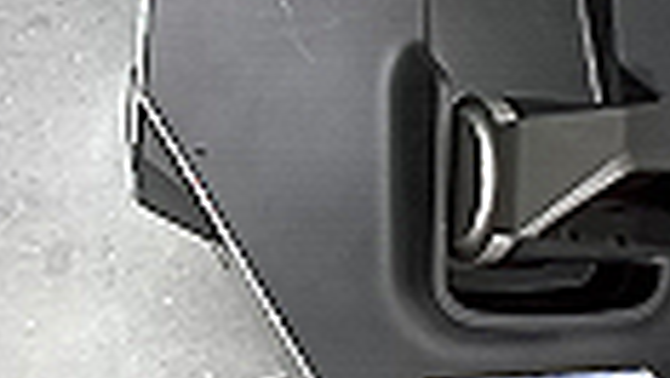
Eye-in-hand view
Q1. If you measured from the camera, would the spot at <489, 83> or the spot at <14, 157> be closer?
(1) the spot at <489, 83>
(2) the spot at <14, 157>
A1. (1) the spot at <489, 83>

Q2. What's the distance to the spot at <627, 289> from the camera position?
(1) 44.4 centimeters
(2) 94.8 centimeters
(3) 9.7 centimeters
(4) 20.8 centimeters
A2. (1) 44.4 centimeters

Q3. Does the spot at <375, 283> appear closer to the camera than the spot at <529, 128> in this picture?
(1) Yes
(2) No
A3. (2) No

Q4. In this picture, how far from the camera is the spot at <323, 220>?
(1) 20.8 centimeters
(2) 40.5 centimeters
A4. (2) 40.5 centimeters

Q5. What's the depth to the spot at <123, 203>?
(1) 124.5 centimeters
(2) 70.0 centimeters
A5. (2) 70.0 centimeters

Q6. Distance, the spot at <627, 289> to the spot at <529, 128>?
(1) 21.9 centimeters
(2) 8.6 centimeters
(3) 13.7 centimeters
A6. (1) 21.9 centimeters

